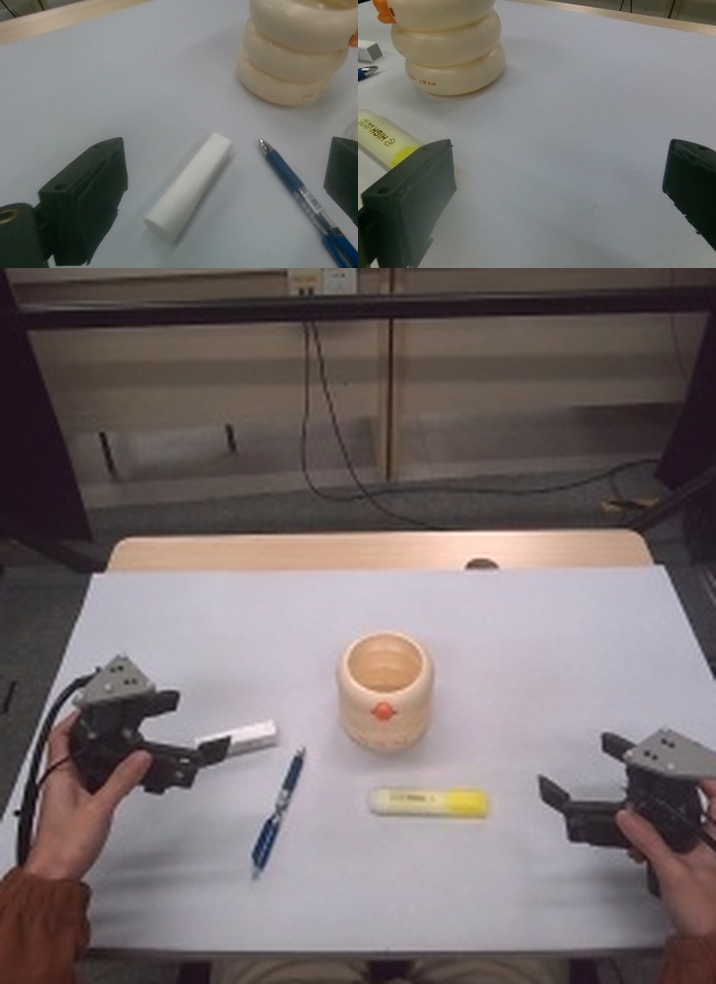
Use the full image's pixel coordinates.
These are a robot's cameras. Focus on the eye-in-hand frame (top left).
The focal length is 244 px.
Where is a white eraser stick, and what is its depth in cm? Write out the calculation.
Pixel: (188, 184)
Edge pixels: (157, 234), (223, 136)
Size in pixels = sqrt((223 - 157)**2 + (234 - 136)**2) = 118 px
Real size ~ 9.0 cm
Depth = focal length * real size / size in pixels = 244 * 9.0 / 118 = 18.6 cm
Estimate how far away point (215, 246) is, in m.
0.168
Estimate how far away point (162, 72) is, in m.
0.277
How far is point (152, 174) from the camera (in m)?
0.199
